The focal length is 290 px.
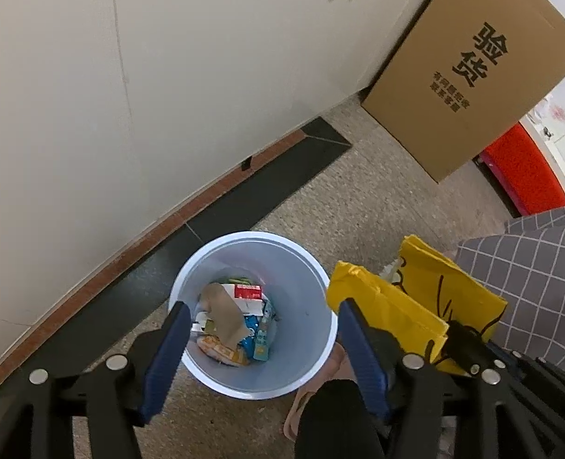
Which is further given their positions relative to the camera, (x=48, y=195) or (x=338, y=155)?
(x=338, y=155)

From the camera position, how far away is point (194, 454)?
0.475m

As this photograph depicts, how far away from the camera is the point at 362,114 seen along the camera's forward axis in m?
1.001

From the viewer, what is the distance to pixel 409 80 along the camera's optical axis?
81.6 centimetres

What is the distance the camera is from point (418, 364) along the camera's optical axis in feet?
0.238

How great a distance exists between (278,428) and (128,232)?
55.3 centimetres

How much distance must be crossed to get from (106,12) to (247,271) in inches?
19.93

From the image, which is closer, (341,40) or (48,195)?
(48,195)

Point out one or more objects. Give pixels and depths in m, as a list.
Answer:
- white cabinet [122, 62]: 0.214 m
- white bin [307, 290]: 0.477 m
- speckled floor [354, 201]: 0.833 m
- tall cardboard box [474, 62]: 0.607 m

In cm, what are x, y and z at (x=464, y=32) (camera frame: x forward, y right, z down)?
(56.1, 55.3, -58.1)

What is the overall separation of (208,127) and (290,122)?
1.058 feet

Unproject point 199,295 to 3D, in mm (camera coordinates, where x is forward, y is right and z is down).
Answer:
(556, -168, 136)

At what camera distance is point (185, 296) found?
1.355ft

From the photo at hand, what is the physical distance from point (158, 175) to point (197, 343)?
0.341 metres

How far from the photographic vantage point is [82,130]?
0.239m

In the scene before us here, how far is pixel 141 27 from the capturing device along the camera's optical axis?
0.195 meters

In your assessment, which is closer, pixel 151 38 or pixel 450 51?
pixel 151 38

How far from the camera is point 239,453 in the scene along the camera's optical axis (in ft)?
1.654
